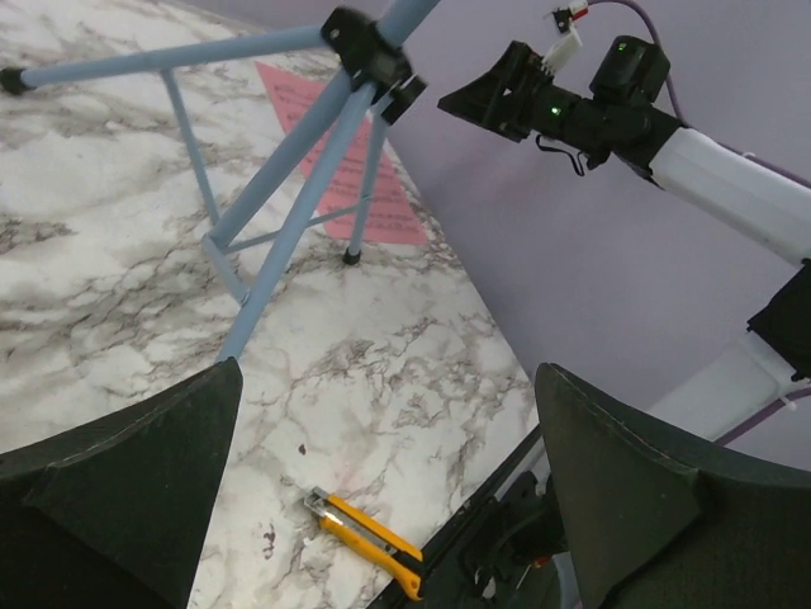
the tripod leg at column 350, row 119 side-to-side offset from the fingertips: 1 in to the left
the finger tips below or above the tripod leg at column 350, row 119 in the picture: below
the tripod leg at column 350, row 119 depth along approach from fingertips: 8 in
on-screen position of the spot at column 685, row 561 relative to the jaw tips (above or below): below
